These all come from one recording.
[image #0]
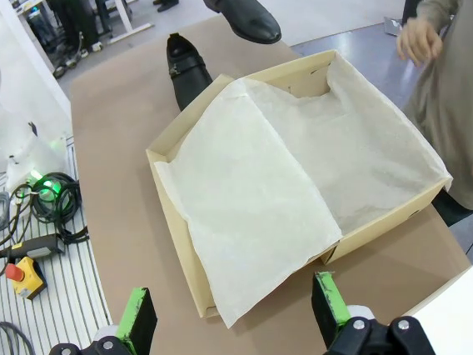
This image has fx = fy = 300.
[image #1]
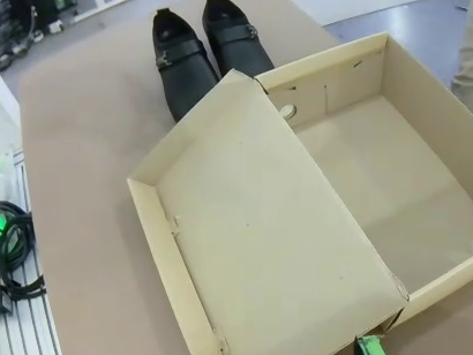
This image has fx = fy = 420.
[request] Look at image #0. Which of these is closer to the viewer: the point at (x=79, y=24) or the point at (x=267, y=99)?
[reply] the point at (x=267, y=99)
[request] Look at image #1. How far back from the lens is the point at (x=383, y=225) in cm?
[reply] ~48.6cm
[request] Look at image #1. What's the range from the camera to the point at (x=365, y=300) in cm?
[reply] ~33.1cm
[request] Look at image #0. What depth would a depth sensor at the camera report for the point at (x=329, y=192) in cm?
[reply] ~48.8cm
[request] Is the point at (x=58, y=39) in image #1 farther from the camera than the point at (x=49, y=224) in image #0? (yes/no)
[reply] yes
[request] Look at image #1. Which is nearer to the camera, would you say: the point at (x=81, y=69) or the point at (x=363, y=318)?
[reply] the point at (x=363, y=318)
